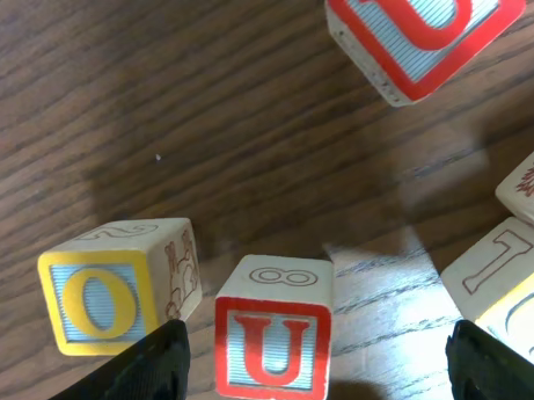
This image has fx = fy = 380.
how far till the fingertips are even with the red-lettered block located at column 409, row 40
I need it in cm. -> 1.6
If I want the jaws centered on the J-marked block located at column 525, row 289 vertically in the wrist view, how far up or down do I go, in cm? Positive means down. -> -1.6
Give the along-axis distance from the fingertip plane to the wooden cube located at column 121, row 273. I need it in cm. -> 0.6
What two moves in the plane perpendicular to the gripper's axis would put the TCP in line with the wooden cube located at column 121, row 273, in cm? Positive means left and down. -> 4.8, -1.7
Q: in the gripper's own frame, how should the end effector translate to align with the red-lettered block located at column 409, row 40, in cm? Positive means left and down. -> -2.1, -7.0
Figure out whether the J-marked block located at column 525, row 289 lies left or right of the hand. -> right
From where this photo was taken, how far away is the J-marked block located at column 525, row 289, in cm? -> 8.9
